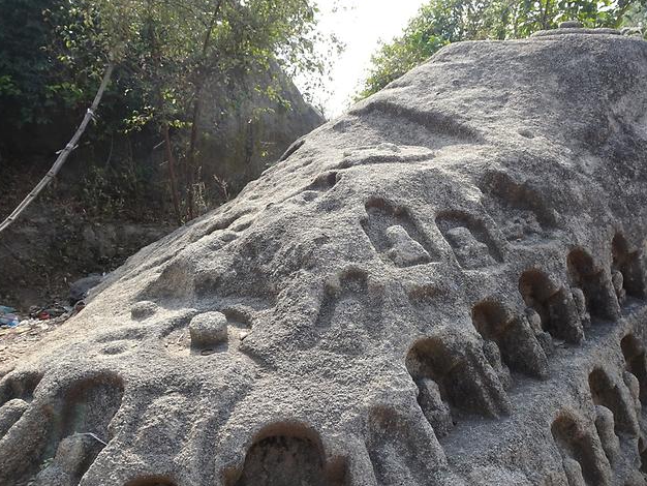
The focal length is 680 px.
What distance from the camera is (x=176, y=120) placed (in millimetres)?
8431

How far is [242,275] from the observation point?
3.22 meters

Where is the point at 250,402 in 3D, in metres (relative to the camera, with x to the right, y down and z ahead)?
(-0.26, 0.58, 2.44)

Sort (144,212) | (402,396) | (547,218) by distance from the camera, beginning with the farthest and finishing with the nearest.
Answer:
(144,212)
(547,218)
(402,396)

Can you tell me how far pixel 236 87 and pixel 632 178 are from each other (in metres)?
5.55

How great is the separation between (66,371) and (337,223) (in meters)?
1.32

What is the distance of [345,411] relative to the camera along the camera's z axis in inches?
94.7

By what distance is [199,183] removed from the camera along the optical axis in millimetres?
9436

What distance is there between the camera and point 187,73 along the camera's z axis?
7.74 meters

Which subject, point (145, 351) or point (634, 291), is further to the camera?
point (634, 291)

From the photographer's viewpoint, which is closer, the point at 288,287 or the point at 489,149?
the point at 288,287

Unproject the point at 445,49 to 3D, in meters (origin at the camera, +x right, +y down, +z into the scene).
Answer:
(0.96, -1.51, 5.36)

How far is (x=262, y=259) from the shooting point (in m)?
3.22

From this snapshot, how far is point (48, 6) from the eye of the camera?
8564 millimetres

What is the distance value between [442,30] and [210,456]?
30.3 ft

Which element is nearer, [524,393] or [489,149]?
[524,393]

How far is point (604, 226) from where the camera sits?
3.87m

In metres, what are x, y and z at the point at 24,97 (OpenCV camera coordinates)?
(-3.64, -1.76, 8.57)

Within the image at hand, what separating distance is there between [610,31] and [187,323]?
159 inches

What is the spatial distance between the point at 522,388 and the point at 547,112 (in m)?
2.06

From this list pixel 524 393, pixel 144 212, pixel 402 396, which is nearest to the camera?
pixel 402 396

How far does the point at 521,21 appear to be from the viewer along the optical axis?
877 cm

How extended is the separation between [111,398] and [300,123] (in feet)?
28.1
